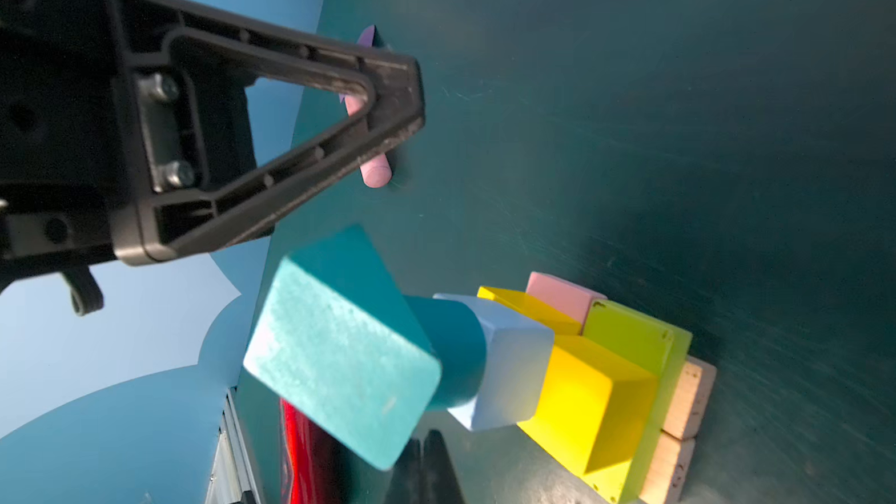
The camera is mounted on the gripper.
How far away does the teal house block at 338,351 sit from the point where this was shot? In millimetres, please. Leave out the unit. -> 80
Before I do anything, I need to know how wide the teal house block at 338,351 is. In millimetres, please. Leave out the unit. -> 41
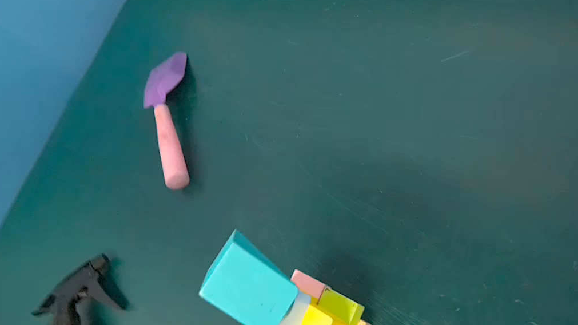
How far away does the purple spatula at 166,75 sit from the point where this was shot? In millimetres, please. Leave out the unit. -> 483
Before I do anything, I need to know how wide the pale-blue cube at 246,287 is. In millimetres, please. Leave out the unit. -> 44
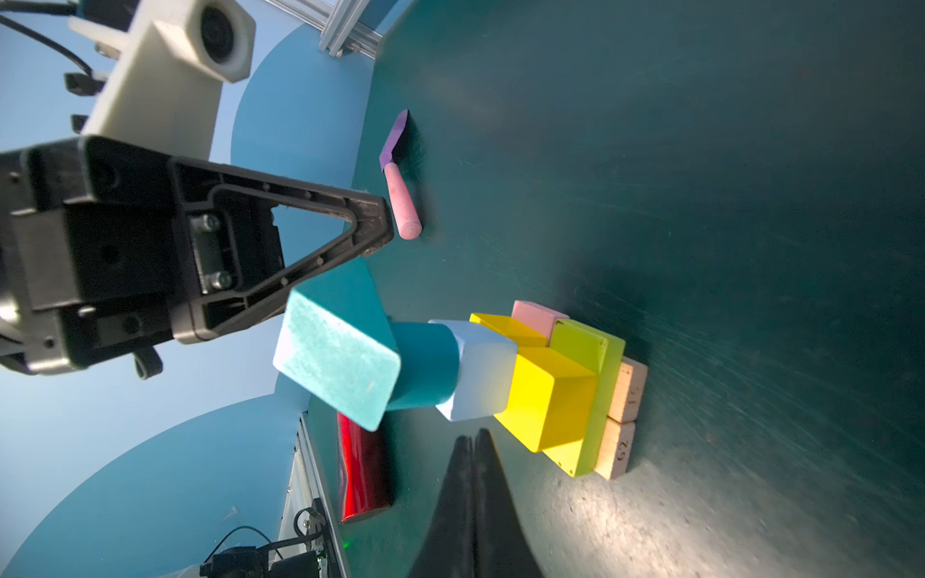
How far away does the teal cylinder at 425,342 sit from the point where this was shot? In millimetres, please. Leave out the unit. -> 118
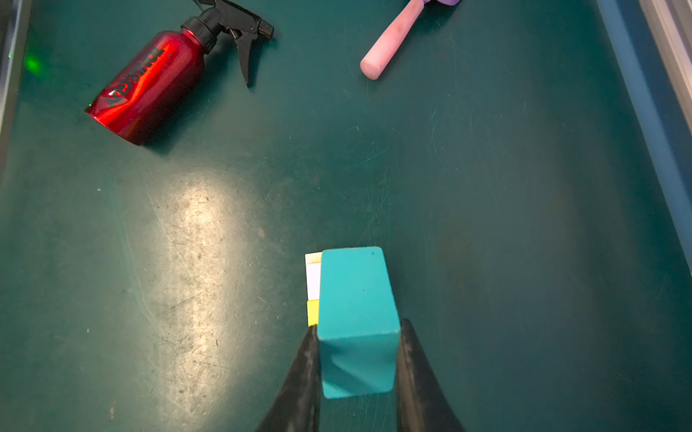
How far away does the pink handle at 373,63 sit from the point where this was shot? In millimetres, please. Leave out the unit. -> 267
